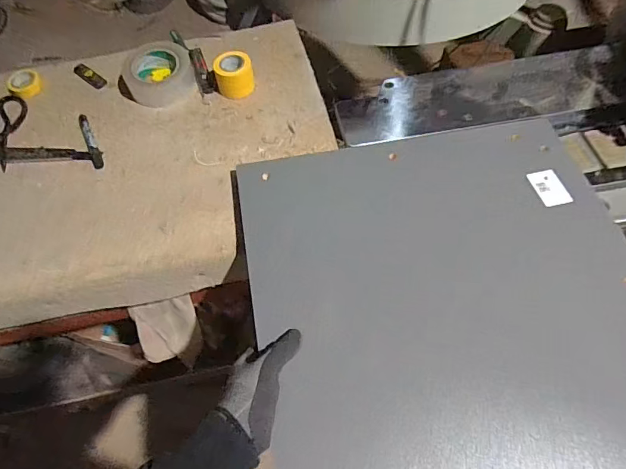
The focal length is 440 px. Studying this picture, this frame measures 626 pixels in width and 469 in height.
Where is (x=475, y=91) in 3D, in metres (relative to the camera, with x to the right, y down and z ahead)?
(0.268, -0.238, 0.745)

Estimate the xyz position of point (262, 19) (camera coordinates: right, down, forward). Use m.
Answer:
(-0.114, -0.486, 0.992)

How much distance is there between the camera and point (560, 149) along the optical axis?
675 mm

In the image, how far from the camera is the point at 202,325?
2.954ft

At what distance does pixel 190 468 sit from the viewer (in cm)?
41.6

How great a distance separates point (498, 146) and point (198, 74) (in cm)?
52.9

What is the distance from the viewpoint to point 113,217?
25.92 inches

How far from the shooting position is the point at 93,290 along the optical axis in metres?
0.645

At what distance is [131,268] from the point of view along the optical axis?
62.6 cm

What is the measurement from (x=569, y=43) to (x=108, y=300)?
1.350 meters

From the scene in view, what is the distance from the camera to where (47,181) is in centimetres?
69.8

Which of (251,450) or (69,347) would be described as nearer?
(251,450)

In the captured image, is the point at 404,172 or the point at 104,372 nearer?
the point at 404,172

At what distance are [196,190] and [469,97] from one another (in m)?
0.471

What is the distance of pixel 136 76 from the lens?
787 millimetres

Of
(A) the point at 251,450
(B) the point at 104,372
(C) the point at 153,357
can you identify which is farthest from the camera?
(B) the point at 104,372

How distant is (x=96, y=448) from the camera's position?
54.38 inches

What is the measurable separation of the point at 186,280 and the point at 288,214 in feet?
0.604

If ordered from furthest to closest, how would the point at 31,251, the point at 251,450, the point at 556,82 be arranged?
the point at 556,82 → the point at 31,251 → the point at 251,450

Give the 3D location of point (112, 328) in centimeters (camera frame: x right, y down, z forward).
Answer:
(-54.1, 25.3, 118.3)

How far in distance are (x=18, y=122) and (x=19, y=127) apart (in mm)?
11

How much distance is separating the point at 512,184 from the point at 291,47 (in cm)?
47.1

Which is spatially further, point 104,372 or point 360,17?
point 104,372
